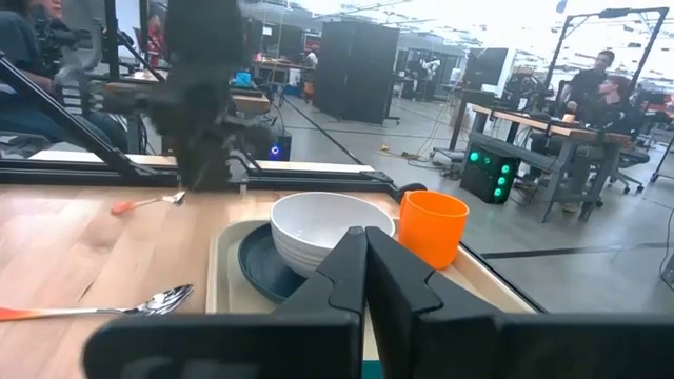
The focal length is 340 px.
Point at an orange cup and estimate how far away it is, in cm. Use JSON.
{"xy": [432, 227], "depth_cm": 44.7}
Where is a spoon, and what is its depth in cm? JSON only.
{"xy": [166, 300], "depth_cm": 32.8}
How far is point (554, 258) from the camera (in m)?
2.51
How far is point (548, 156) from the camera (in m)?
3.25
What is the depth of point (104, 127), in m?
1.77
